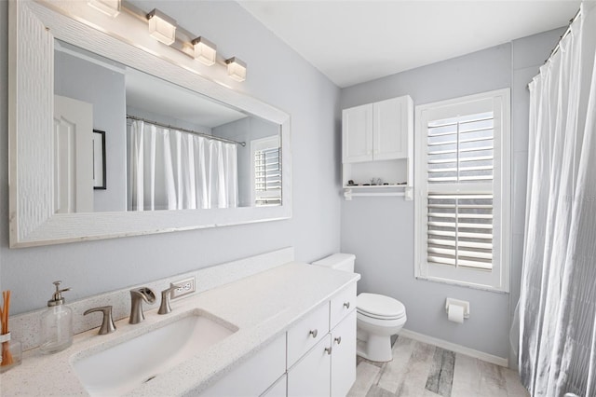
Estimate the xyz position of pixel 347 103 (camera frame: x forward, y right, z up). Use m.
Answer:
(2.78, 0.55, 1.04)

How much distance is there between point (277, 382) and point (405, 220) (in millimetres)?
1883

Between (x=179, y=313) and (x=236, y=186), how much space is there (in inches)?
29.5

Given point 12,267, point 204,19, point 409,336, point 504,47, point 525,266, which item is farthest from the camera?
point 409,336

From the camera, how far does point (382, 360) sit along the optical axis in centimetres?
205

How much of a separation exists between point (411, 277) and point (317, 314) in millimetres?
1513

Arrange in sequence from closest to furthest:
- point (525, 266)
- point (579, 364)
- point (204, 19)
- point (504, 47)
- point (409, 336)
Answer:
point (579, 364) → point (204, 19) → point (525, 266) → point (504, 47) → point (409, 336)

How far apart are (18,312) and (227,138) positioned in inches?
44.0

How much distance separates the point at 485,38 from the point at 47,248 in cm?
293

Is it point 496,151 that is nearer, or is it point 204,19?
point 204,19

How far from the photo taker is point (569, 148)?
1.19m

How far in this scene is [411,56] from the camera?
220cm

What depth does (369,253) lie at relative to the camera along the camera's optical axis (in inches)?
103

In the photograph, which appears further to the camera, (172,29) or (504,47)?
(504,47)

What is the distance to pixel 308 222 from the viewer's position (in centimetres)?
226

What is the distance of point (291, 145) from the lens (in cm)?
201

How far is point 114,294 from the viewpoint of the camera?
1.01m

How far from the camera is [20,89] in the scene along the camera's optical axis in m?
0.80

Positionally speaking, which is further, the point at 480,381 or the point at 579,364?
the point at 480,381

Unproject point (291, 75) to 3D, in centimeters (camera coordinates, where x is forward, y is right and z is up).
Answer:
(206, -5, 101)

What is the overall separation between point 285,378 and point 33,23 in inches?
62.0

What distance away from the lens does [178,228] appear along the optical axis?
124 centimetres

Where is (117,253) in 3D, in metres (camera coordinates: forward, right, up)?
(1.04, -0.75, -0.23)
